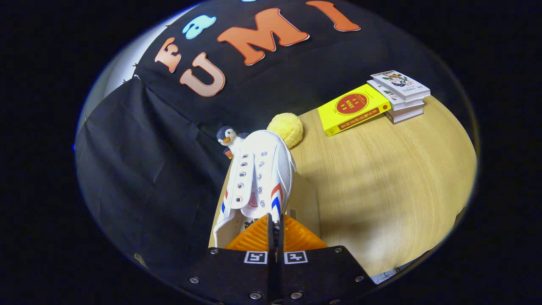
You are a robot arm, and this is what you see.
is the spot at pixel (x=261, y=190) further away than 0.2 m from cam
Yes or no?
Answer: no
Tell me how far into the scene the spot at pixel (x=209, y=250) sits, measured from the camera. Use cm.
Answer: 6.1 cm
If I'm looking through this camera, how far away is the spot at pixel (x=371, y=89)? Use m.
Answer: 0.382 m
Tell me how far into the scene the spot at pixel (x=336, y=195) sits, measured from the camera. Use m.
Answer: 0.325 m
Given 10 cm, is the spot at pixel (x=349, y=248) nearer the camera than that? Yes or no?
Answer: no
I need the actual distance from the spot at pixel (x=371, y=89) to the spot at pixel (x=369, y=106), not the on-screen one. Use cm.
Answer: 12.8 cm
